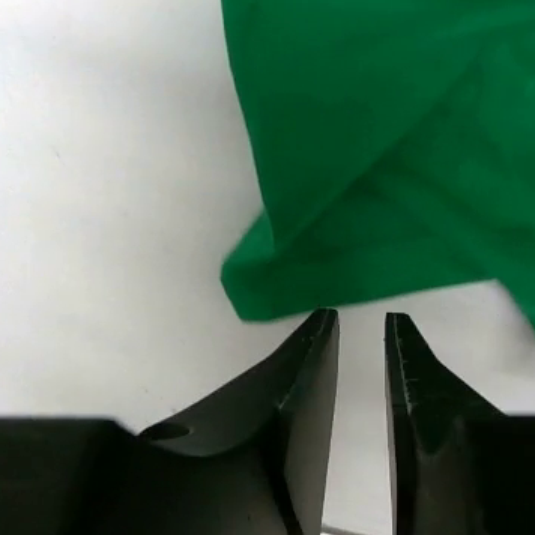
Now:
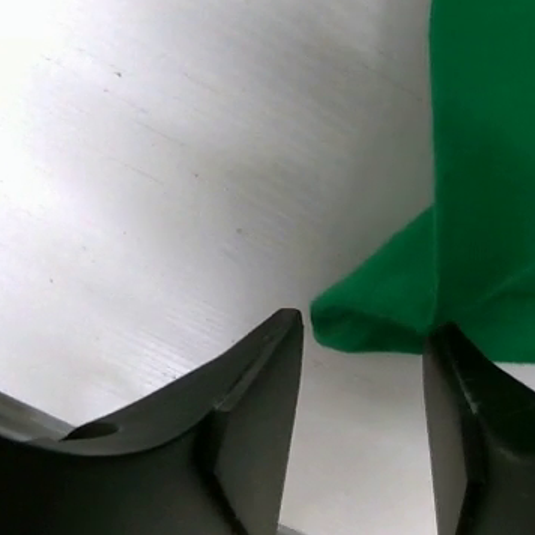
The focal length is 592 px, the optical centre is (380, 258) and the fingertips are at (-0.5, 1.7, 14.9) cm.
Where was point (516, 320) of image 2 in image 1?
[379, 261]
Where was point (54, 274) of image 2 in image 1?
[39, 325]
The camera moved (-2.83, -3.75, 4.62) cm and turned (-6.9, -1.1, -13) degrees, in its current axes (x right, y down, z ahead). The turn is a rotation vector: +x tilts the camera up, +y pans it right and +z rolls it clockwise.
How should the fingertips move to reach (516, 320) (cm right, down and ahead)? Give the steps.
In image 1: (379, 261)
Lens distortion: small
Without the rotation = (379, 261) rotated by (6.9, 1.1, 13) degrees = (398, 191)
Parallax in y = 191 − 320 = -129 px
Pixels from centre = 191 − 258 = -67 px
Depth = (focal length × move down − pixels from centre × move ahead) ÷ parallax = (592 × (-3.75) − (-67) × 4.62) ÷ (-129) = (-2220 − (-309.54)) ÷ (-129) = -1910.46 ÷ (-129) = 14.8 cm
Right of the camera = (x − centre x) × depth ÷ focal length = (516 − 380) × 14.8 ÷ 592 = 3.4 cm
Down from the camera = (y − centre y) × depth ÷ focal length = (320 − 258) × 14.8 ÷ 592 = 1.6 cm
Offset = (right, down, depth) − fingertips = (3.4, 1.6, 14.8) − (-0.5, 1.7, 14.9) = (3.9, -0.1, -0.1) cm
Is that point where the fingertips would close? maybe
